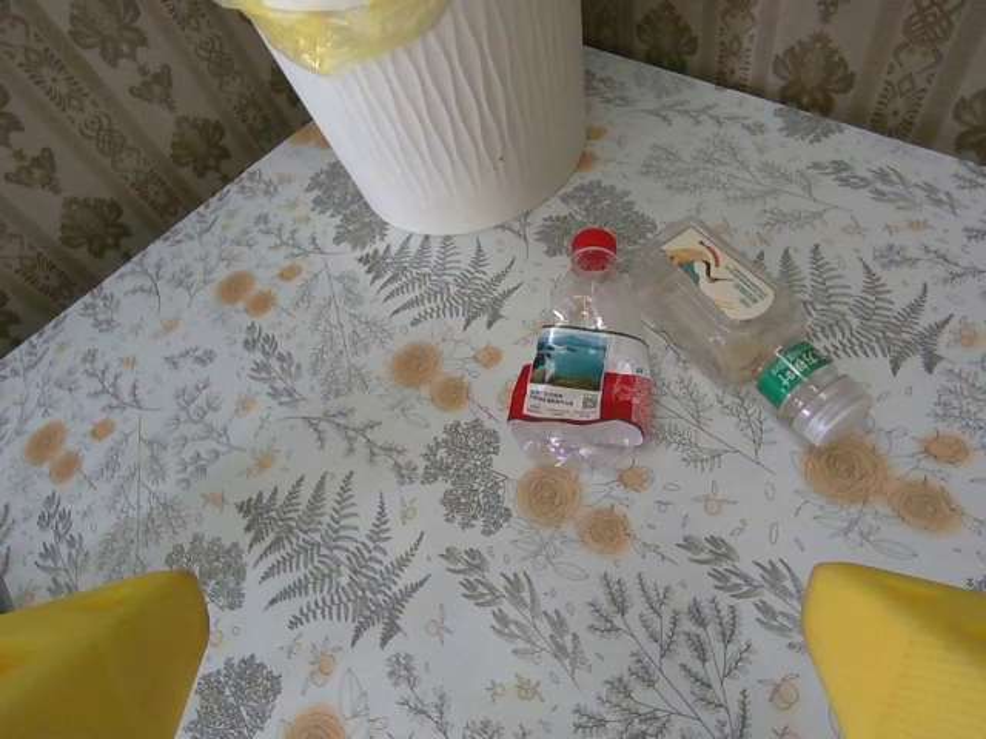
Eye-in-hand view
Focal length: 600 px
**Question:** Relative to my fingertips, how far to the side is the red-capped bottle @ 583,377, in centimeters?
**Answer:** Right: 5.4 cm

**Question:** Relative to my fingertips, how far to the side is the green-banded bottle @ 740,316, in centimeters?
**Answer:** Right: 14.2 cm

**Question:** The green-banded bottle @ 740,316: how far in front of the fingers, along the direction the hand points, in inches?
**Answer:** 10.2 in

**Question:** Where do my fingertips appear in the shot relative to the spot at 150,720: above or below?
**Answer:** Above

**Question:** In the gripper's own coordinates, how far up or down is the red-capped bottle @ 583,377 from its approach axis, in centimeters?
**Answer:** Down: 9.3 cm

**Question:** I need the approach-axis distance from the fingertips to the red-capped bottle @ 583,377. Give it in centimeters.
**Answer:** 26.9 cm

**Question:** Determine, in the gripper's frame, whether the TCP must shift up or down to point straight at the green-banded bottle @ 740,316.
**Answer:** Down

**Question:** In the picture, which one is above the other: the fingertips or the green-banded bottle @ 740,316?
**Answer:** The green-banded bottle @ 740,316

